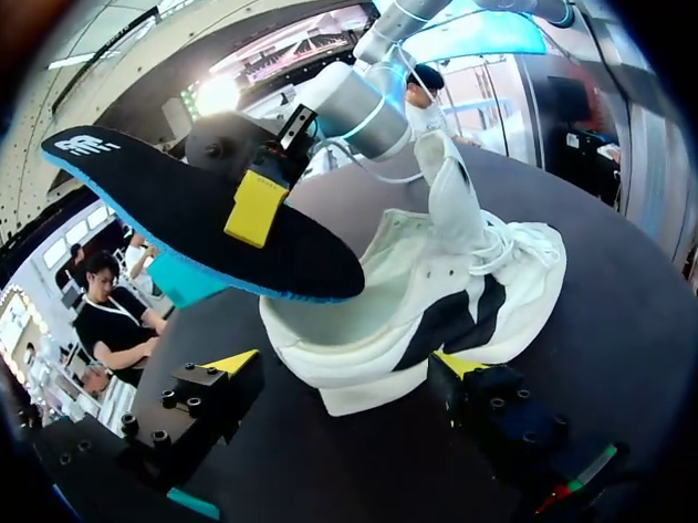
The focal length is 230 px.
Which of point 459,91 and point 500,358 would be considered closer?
point 500,358

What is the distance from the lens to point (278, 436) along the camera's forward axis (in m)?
0.17

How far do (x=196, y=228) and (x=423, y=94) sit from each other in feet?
4.86

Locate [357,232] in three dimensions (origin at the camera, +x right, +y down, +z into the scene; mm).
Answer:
(16, -52, 423)

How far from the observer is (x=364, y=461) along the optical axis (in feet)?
0.43

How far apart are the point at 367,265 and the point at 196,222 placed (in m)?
0.13

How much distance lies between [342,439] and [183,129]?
7449 millimetres

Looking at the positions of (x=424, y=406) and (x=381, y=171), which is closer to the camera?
(x=424, y=406)

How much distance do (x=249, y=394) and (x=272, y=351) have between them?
7.77 inches

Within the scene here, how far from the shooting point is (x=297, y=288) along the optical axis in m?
0.11

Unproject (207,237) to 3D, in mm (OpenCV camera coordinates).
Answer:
(-61, -11, 88)

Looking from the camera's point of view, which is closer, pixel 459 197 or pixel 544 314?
pixel 459 197

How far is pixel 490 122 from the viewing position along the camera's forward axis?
2076 millimetres

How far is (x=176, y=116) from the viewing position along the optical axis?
4.20 metres

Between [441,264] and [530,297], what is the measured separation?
91 mm

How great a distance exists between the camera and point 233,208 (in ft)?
0.34

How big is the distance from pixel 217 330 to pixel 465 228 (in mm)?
394

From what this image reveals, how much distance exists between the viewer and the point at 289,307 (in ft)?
0.50

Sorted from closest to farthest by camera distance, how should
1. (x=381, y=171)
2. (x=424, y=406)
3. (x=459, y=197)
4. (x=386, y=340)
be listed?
(x=459, y=197) → (x=386, y=340) → (x=424, y=406) → (x=381, y=171)

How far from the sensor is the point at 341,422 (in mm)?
168

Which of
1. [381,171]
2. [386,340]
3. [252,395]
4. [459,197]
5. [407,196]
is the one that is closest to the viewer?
[252,395]

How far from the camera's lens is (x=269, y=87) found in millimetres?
4747

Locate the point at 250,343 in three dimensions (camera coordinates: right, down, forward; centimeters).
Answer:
(-13.7, 11.4, 29.2)
